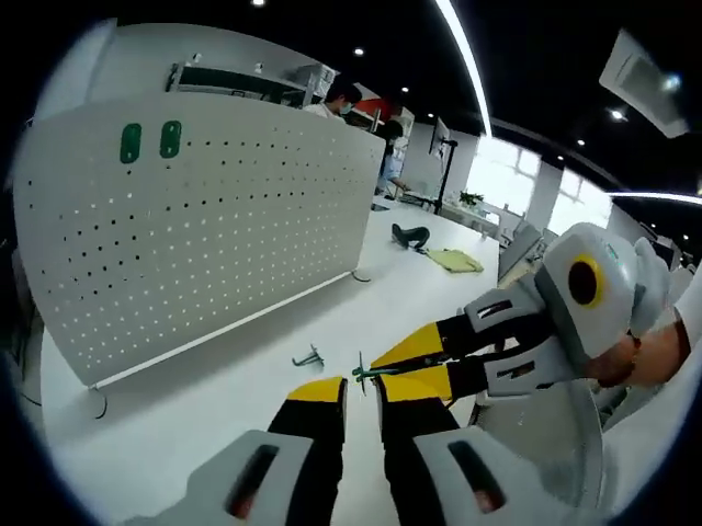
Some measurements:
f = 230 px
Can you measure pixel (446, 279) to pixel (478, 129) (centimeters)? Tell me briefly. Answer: The real-world distance between pixel (446, 279) and pixel (478, 129) is approximately 559.3 cm.
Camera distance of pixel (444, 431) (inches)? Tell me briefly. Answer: Seen from the camera, pixel (444, 431) lies at a depth of 2.0 in.
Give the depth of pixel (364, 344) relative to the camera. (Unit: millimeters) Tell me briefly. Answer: Pixel (364, 344) sits 419 mm from the camera.
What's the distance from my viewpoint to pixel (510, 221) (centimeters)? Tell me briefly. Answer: Pixel (510, 221) lies at roughly 469.5 cm from the camera.
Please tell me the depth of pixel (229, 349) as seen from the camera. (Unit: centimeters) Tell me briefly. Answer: The range from the camera to pixel (229, 349) is 33.0 cm.
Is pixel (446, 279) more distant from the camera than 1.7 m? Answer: no
